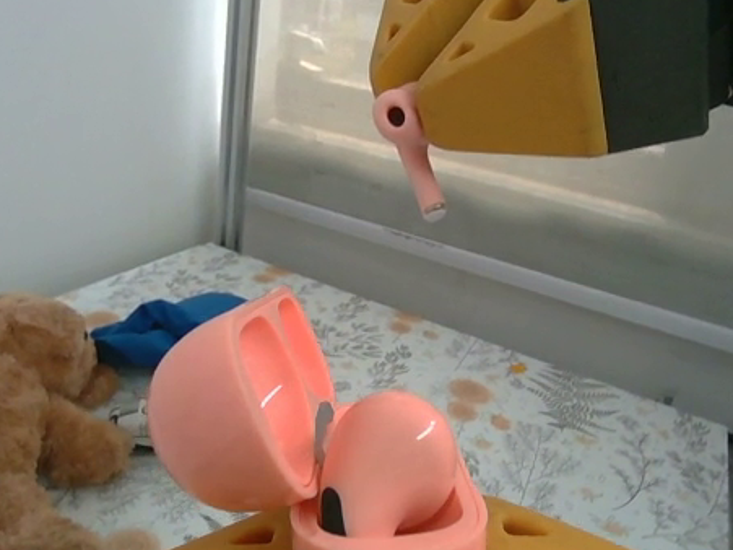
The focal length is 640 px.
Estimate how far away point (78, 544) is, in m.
0.35
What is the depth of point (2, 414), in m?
0.42
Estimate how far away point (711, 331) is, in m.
0.76
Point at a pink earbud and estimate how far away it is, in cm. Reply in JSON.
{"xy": [394, 111], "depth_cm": 14.2}
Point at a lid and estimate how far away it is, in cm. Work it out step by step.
Position in the image: (239, 394)
Opposite edges: (205, 324), (284, 504)
Span in the image = √((284 - 205)² + (504 - 324)²) = 197 px
Physical span ≈ 2.1 cm
Distance from the camera = focal length · physical span / span in the image = 640 · 2.1 / 197 = 6.8 cm
